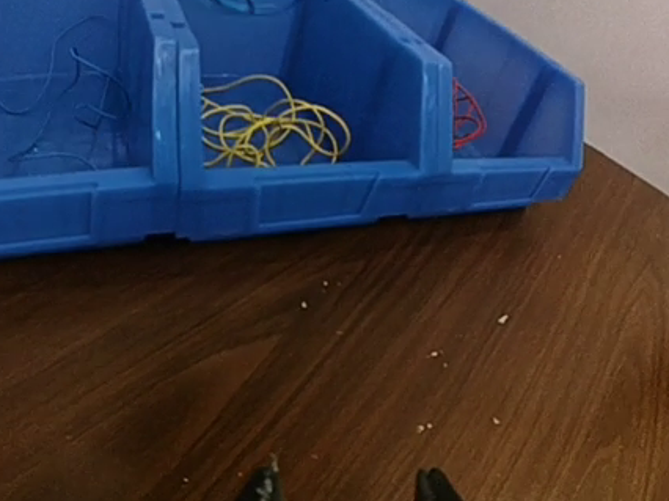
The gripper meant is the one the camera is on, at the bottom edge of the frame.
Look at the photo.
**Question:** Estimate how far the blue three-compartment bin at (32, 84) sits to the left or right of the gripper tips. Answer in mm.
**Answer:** Left by 252 millimeters

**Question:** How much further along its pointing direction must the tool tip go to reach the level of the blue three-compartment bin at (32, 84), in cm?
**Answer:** Approximately 30.9 centimeters

